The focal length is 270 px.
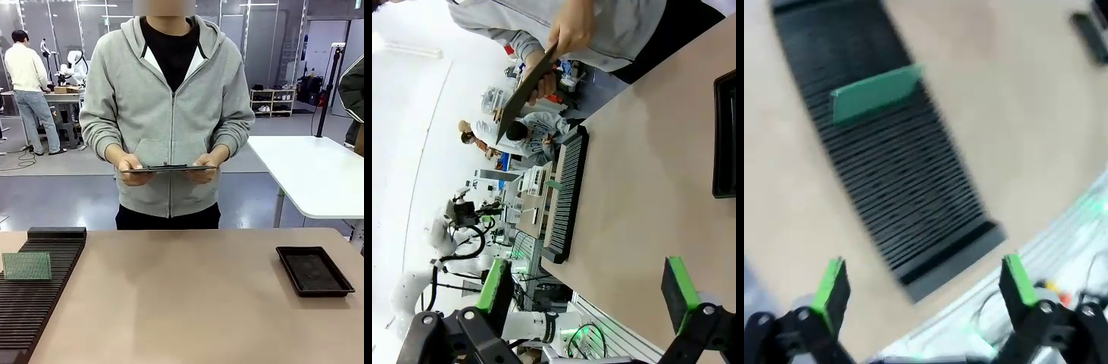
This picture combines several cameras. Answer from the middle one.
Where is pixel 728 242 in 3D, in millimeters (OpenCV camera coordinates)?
(235, 82, 310)

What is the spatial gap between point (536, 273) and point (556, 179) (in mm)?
1098

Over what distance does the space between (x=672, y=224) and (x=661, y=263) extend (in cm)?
7.3

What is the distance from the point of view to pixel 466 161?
5.345 meters

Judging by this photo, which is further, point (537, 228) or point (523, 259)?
point (523, 259)

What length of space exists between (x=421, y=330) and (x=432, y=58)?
648.9cm

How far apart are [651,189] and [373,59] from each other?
6572mm

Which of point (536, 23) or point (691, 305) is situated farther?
point (536, 23)

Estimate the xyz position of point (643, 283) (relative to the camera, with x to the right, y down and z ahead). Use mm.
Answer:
(168, 193, 472)

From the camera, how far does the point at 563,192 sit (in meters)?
1.007

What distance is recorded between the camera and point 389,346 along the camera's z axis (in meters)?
3.113

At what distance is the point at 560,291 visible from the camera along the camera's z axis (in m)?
2.530

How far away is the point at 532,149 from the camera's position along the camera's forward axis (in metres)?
2.808

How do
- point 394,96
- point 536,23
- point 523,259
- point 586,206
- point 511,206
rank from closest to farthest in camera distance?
point 536,23, point 586,206, point 523,259, point 511,206, point 394,96

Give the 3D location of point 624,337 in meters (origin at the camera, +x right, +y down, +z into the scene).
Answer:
(0.207, 0.471, 0.713)

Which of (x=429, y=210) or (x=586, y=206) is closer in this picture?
(x=586, y=206)

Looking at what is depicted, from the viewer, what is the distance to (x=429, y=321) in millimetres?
88

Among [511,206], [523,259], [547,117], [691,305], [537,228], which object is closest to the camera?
[691,305]

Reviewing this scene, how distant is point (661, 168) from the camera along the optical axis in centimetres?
50.3

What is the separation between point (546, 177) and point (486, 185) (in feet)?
9.957

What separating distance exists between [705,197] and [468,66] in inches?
243.58

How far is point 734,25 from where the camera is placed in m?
0.343

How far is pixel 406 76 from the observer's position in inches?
197.60
